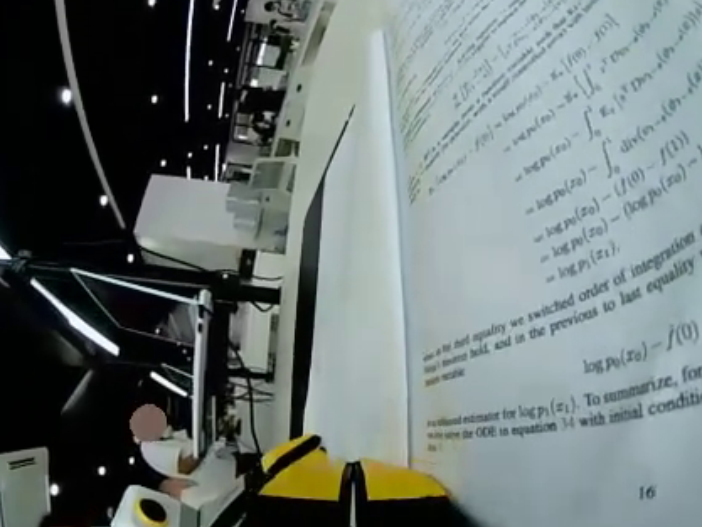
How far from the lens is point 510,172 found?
0.078 metres

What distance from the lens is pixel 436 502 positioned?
73 millimetres

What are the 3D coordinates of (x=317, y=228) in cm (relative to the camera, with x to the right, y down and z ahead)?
(-3.5, -3.7, 37.1)

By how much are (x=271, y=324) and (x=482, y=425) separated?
6.770ft

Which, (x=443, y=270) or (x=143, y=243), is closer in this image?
(x=443, y=270)

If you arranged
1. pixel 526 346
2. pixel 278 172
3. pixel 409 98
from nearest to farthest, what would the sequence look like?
pixel 526 346 → pixel 409 98 → pixel 278 172

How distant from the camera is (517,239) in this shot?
0.073m

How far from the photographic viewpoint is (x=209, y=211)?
4.291m

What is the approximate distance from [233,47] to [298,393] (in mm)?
6241

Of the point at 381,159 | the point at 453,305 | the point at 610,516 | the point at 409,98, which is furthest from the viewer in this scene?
the point at 381,159

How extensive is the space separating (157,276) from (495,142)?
21.96 inches

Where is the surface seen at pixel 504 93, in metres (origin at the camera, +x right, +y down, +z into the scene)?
(0.041, -0.048, 0.083)

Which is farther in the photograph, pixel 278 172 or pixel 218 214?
pixel 218 214

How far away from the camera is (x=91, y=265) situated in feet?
1.560

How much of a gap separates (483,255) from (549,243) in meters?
0.023

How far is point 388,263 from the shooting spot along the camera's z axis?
14.6cm

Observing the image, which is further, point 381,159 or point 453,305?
point 381,159

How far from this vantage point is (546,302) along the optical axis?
0.062 meters

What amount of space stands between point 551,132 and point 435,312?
6.1cm

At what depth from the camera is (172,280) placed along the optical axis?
1.726 feet

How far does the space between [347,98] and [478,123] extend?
28.9 centimetres

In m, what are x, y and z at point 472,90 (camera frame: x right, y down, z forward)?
(0.038, -0.055, 0.098)

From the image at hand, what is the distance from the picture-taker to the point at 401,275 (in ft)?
0.430
